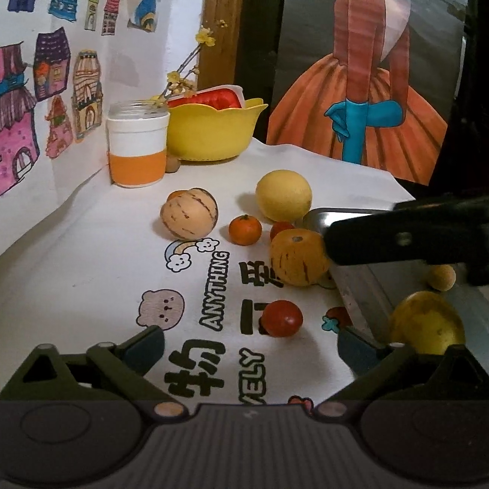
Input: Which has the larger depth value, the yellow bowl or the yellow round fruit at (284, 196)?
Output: The yellow bowl
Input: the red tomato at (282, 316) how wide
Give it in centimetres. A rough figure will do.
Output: 3 cm
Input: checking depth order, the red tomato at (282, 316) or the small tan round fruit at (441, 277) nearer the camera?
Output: The red tomato
